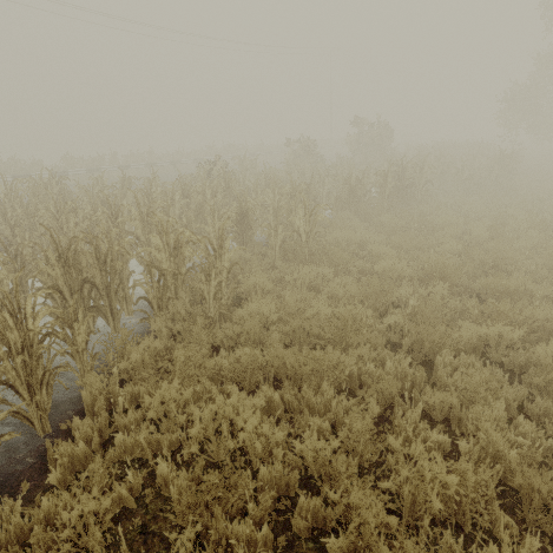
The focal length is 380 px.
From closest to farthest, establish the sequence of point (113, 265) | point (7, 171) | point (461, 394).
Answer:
point (461, 394) < point (113, 265) < point (7, 171)

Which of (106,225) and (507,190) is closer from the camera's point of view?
(106,225)

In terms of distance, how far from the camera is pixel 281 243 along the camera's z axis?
341 inches

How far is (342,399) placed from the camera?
14.4 feet

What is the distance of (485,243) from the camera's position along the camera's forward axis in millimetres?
9055

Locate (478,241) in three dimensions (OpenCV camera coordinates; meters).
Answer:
(5.06, -0.93, 9.88)

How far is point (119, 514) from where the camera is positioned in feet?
11.1

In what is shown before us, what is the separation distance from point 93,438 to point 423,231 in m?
9.50

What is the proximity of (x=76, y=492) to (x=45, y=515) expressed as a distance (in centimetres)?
26

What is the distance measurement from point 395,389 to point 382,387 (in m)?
0.14

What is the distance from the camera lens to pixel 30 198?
1061 centimetres

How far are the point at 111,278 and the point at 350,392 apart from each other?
400cm

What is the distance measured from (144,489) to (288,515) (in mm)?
1366

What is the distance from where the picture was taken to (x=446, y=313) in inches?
271

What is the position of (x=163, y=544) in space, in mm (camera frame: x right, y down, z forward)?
(-941, 2191, 3159)

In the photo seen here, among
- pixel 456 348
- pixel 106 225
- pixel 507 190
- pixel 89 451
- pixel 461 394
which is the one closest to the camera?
pixel 89 451

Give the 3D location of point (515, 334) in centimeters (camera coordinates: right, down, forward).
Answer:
(313, 74, 525)

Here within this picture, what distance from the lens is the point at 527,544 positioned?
277 centimetres

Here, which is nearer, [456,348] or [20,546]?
[20,546]

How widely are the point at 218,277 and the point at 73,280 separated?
2.23 meters

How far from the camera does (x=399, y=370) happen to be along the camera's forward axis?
15.9ft

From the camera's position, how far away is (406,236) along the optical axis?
947cm

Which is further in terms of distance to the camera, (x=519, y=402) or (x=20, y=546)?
(x=519, y=402)
